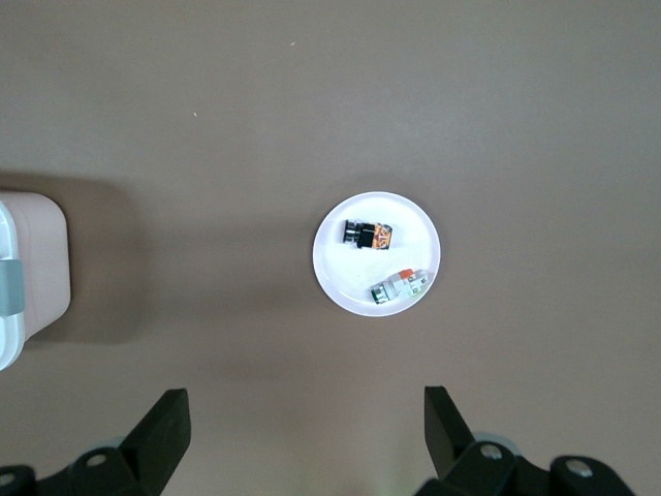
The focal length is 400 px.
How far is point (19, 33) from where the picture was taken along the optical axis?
549mm

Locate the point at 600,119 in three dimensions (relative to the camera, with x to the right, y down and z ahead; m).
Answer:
(0.367, -0.179, 0.543)

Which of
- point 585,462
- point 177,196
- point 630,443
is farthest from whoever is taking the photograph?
point 630,443

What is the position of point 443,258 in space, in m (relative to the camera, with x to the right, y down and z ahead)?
(0.162, 0.013, 0.585)

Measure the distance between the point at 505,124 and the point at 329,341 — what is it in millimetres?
402

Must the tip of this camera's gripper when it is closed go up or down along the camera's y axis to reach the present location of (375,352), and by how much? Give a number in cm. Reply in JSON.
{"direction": "down", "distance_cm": 9.9}

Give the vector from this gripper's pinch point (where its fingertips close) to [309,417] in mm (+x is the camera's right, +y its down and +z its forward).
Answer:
(-27, 209, 474)

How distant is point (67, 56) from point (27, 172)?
0.581ft

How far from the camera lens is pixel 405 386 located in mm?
623

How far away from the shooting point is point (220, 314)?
61.3cm

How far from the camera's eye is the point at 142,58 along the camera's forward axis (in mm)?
550

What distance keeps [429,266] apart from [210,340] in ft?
1.15

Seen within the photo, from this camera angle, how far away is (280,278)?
0.60 metres

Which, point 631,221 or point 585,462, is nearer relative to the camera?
point 585,462

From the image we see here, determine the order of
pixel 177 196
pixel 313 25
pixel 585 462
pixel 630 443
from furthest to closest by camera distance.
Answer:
pixel 630 443 → pixel 177 196 → pixel 313 25 → pixel 585 462

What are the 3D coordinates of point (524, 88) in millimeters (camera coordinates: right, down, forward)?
(260, -220, 540)

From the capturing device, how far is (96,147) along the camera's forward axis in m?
0.57

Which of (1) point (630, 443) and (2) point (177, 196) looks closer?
(2) point (177, 196)

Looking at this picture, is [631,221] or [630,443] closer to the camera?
[631,221]

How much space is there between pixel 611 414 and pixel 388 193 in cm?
49.6

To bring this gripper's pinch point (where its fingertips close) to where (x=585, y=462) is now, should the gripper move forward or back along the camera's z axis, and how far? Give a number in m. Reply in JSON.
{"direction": "back", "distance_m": 0.068}

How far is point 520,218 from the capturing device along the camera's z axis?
571 millimetres

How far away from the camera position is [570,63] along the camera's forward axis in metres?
0.53

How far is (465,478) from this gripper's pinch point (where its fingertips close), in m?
0.08

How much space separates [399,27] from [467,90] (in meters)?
0.12

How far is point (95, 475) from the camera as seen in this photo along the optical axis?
9.7cm

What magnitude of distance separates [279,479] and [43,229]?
51.9 cm
